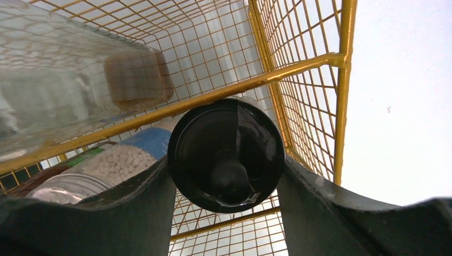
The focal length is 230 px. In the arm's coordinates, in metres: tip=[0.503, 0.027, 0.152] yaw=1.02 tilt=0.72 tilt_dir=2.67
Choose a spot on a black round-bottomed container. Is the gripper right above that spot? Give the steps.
Black round-bottomed container: pixel (226, 155)
Spot straight below the gripper: (227, 155)
Gap right in the picture ≈ 0.002 m
Gap up in the picture ≈ 0.010 m
Picture right, in the arm's axes = (cos(yaw), sin(yaw)) = (cos(1.02), sin(1.02)) = (0.523, 0.852)
Picture up, in the arm's axes = (-sin(yaw), cos(yaw)) = (-0.852, 0.523)
Move = gap right * picture right + gap up * picture up = 0.002 * (0.523, 0.852) + 0.010 * (-0.852, 0.523) = (-0.007, 0.007) m
Goal = tip + move = (0.503, 0.027) + (-0.007, 0.007) = (0.496, 0.034) m
Distance to move = sqrt((-0.007)^2 + 0.007^2) = 0.010 m
Lined up (within 0.02 m)? 0.010 < 0.02, so yes
